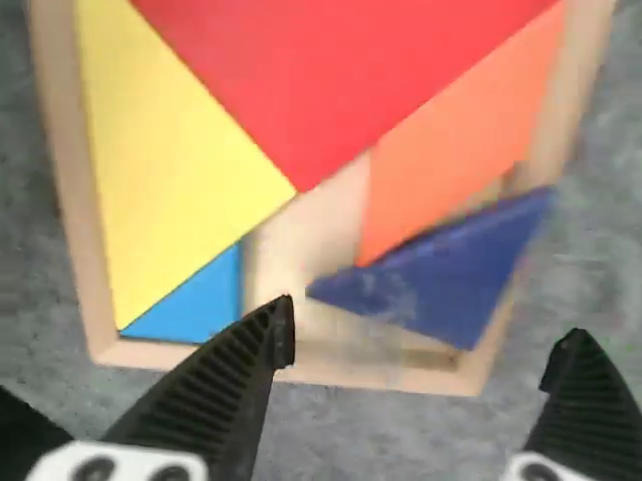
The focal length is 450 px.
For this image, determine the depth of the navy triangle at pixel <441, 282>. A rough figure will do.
13 centimetres
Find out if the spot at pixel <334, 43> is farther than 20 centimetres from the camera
no
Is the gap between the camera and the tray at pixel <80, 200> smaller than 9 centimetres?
no
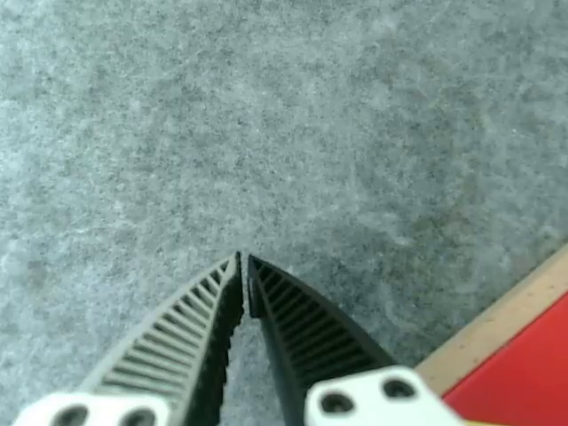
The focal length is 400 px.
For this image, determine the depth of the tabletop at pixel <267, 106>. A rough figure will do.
14 centimetres
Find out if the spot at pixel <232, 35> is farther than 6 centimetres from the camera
yes
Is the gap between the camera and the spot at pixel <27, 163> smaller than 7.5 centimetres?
no
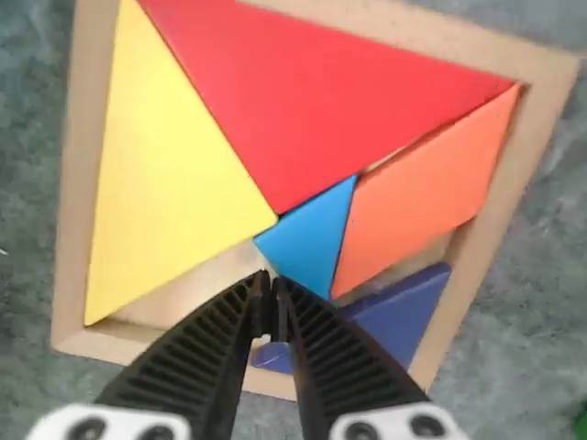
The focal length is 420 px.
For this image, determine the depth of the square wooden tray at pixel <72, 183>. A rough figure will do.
12 centimetres
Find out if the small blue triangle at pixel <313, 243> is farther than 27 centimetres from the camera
no
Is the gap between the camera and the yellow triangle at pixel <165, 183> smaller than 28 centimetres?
yes
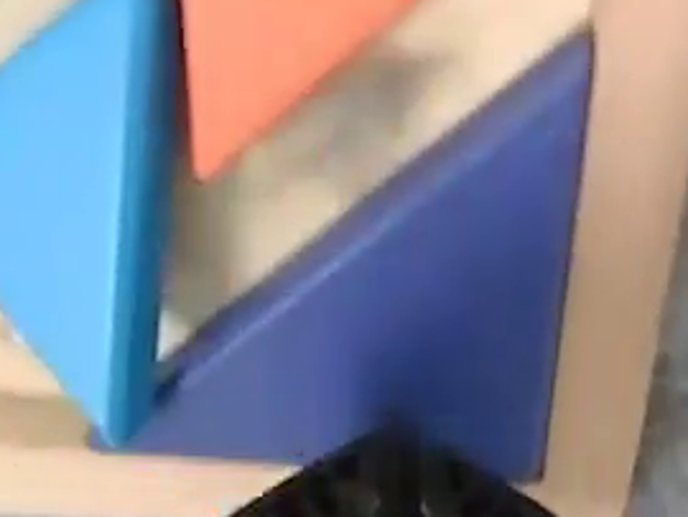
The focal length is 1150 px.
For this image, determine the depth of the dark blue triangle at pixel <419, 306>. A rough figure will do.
12 centimetres
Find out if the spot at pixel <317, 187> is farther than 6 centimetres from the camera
yes
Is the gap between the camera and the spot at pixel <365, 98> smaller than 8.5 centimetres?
no
